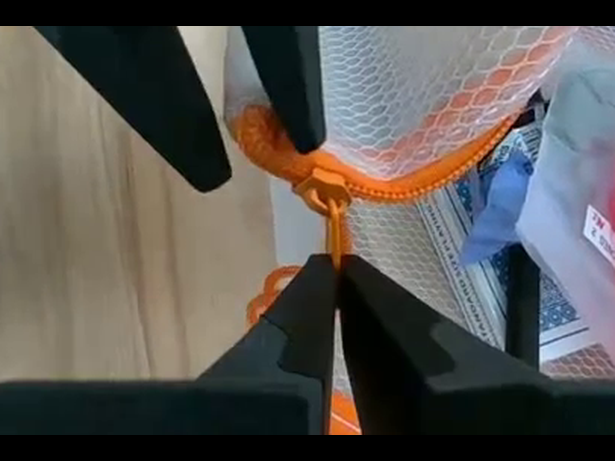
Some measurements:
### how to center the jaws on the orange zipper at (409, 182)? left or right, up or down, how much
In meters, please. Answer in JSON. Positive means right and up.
{"right_m": 0.02, "up_m": 0.02}

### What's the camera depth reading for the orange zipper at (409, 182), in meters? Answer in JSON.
{"value_m": 0.10}

